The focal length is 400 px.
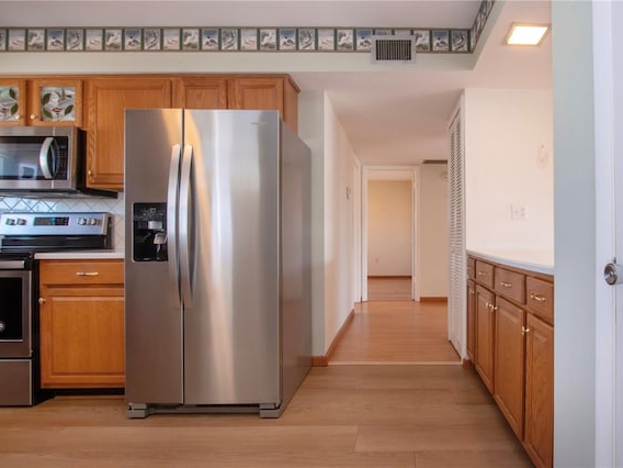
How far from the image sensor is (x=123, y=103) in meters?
2.79

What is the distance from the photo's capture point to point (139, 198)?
2222mm

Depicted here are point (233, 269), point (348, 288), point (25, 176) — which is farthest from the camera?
point (348, 288)

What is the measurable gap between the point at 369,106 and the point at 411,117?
584 millimetres

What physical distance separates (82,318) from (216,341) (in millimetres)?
953

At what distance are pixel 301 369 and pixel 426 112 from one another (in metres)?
2.56

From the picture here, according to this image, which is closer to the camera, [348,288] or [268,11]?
[268,11]

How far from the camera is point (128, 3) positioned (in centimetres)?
245

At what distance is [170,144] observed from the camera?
2.20m

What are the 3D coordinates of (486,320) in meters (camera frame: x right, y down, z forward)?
(1.06, 0.52, 2.42)

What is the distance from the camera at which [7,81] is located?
9.20ft

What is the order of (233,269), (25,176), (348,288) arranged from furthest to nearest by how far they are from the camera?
(348,288) > (25,176) > (233,269)

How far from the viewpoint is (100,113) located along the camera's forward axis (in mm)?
2801

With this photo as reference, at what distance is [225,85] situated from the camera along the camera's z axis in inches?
109

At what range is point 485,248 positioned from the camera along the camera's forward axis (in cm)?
303

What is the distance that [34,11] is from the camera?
2.55 meters

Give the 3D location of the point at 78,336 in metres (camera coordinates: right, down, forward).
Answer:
(-1.45, 0.64, 2.49)

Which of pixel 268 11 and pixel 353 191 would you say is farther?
pixel 353 191

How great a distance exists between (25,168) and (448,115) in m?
3.49

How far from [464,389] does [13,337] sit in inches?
112

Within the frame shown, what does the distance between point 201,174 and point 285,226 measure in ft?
1.86

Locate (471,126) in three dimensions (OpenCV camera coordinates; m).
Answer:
(1.24, -0.83, 3.12)

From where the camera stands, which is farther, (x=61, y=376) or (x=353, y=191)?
(x=353, y=191)
